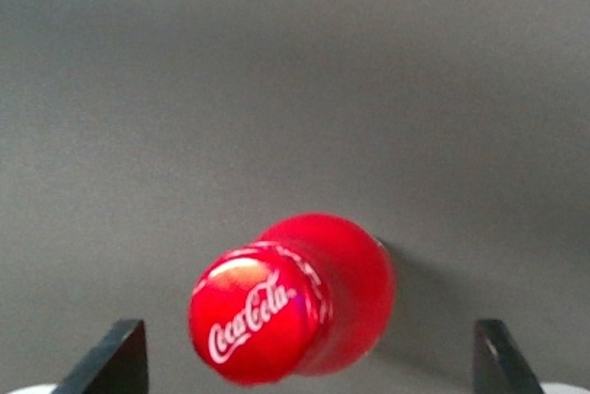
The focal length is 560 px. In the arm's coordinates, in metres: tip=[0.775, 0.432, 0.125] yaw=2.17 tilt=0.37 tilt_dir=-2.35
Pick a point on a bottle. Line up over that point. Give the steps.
Bottle: pixel (295, 303)
Going straight down, the gripper lands at: (304, 329)
Error right in the picture ≈ 0.005 m
Error up in the picture ≈ 0.010 m
Picture right, in the arm's axes = (cos(yaw), sin(yaw)) = (cos(2.17), sin(2.17)) = (-0.564, 0.826)
Picture up, in the arm's axes = (-sin(yaw), cos(yaw)) = (-0.826, -0.564)
Move = error right * picture right + error up * picture up = 0.005 * (-0.564, 0.826) + 0.010 * (-0.826, -0.564) = (-0.011, -0.002) m
New position = tip + move = (0.775, 0.432) + (-0.011, -0.002) = (0.764, 0.430) m
Distance to move = sqrt((-0.011)^2 + (-0.002)^2) = 0.011 m
Lined up before the move (within 0.02 m)? 0.011 < 0.02, so yes
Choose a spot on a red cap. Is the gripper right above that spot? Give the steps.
Red cap: pixel (260, 303)
Going straight down, the gripper lands at: (304, 329)
Error right in the picture ≈ -0.002 m
Error up in the picture ≈ 0.010 m
Picture right, in the arm's axes = (cos(yaw), sin(yaw)) = (cos(2.17), sin(2.17)) = (-0.564, 0.826)
Picture up, in the arm's axes = (-sin(yaw), cos(yaw)) = (-0.826, -0.564)
Move = error right * picture right + error up * picture up = -0.002 * (-0.564, 0.826) + 0.010 * (-0.826, -0.564) = (-0.007, -0.007) m
New position = tip + move = (0.775, 0.432) + (-0.007, -0.007) = (0.768, 0.425) m
Distance to move = sqrt((-0.007)^2 + (-0.007)^2) = 0.010 m
Lined up (within 0.02 m)? 0.010 < 0.02, so yes
